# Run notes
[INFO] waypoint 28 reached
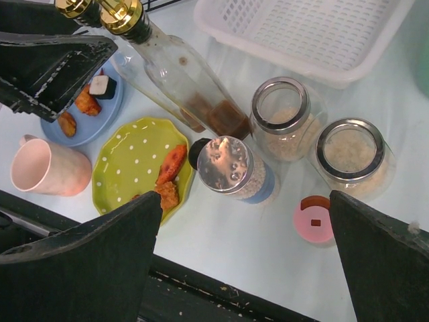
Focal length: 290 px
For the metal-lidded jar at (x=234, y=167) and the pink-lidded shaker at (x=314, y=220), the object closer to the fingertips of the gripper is the metal-lidded jar.
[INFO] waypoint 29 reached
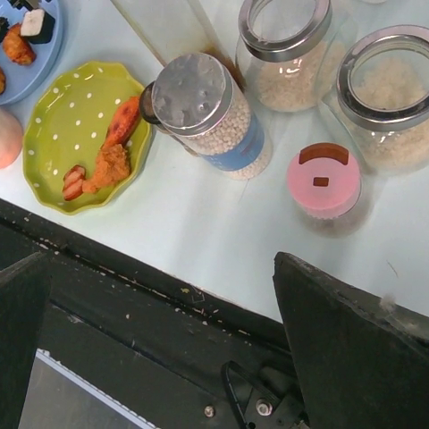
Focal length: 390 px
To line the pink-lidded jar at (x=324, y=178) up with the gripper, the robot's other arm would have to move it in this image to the left.
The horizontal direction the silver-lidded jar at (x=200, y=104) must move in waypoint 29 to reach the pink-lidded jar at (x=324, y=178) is right.
